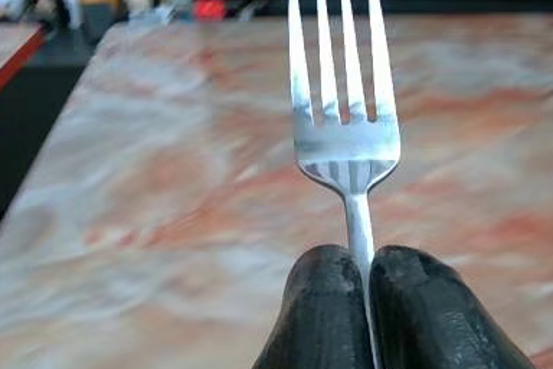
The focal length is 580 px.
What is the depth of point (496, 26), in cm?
88.6
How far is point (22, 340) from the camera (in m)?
0.29
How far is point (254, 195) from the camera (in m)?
0.42
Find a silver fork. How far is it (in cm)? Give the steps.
Location: (350, 156)
Edges: (294, 142), (398, 130)
Span in the image = √((398 − 294)² + (142 − 130)²) = 105 px
Physical span ≈ 2.3 cm
Distance from the camera = focal length × physical span ÷ span in the image = 580 × 2.3 ÷ 105 = 12.7 cm
